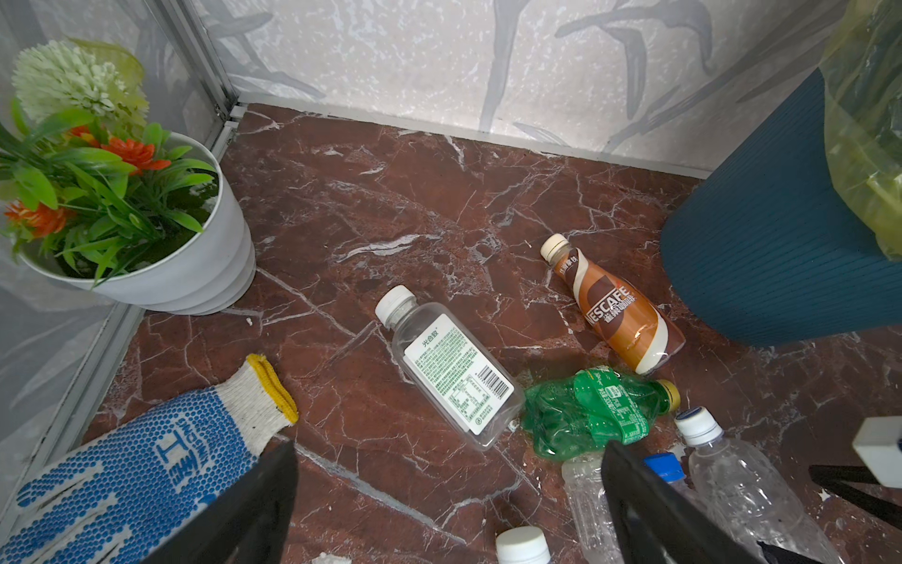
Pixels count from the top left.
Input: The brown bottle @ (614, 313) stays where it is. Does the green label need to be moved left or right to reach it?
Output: right
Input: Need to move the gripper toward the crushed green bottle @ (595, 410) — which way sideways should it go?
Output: right
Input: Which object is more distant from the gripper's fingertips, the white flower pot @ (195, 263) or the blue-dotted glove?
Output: blue-dotted glove
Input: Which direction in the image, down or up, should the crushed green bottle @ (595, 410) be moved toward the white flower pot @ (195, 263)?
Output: up
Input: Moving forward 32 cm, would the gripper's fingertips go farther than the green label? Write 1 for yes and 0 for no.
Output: 1
